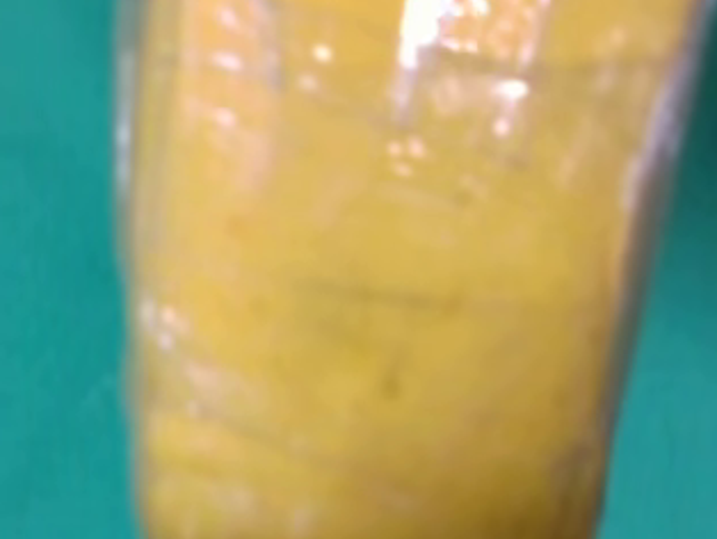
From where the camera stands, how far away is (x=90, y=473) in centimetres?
30.2

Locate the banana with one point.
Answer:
[387,272]

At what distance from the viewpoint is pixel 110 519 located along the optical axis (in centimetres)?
30.3

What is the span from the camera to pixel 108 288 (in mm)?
298

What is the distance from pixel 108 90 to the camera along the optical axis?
29.5 centimetres

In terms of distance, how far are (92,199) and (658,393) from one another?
130 mm

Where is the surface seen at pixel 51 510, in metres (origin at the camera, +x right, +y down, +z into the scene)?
(-0.068, 0.053, 0.302)

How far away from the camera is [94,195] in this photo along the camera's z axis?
0.297 m

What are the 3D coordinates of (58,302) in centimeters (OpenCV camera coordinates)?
(-6.5, 0.7, 29.8)

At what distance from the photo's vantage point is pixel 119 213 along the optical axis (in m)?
0.294

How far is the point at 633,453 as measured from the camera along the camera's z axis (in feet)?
1.008

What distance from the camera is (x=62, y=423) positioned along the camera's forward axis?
300mm
